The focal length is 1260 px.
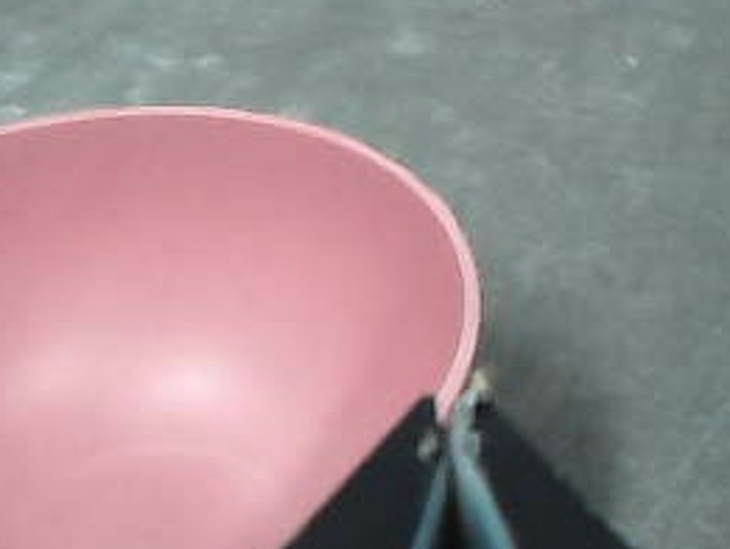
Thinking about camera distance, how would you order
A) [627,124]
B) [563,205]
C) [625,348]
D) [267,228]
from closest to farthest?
[267,228]
[625,348]
[563,205]
[627,124]

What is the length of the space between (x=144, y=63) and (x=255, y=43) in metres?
0.042

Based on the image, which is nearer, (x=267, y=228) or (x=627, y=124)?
(x=267, y=228)

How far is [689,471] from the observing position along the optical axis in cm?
28.7

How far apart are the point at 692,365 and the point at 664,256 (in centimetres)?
4.5

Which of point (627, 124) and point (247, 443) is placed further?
point (627, 124)

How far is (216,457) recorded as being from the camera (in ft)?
0.924

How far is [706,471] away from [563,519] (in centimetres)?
19.7

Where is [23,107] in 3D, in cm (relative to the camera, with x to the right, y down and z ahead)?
(-11.8, -5.8, 44.5)

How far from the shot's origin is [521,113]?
0.420 metres

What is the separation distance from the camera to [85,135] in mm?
281

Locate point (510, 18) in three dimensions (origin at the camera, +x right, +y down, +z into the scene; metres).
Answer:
(0.056, -0.099, 0.478)

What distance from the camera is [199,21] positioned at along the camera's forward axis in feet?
1.618

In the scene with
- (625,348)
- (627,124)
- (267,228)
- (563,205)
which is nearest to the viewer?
(267,228)

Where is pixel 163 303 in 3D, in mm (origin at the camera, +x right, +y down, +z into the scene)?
(-45, 6, 291)

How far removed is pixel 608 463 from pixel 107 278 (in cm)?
12.2

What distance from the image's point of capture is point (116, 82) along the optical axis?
0.456 meters

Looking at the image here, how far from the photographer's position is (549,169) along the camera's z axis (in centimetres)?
39.1

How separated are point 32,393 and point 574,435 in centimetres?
12.3

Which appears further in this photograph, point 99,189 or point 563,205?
point 563,205

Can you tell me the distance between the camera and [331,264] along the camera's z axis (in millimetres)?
268

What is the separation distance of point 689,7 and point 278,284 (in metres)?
0.268

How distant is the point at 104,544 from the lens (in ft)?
0.870
